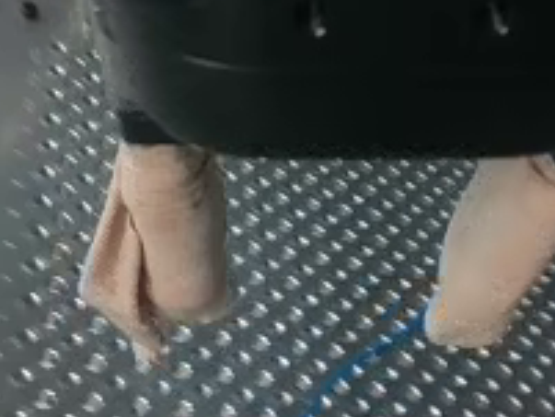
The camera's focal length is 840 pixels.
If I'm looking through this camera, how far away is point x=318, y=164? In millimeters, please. About 518 mm.
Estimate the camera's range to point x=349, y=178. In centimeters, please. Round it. About 52 cm.
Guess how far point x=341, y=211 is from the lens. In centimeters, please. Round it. About 50 cm.
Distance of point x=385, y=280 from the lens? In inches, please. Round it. About 19 in.
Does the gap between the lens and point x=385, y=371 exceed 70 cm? No.
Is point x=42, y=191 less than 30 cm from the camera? No.
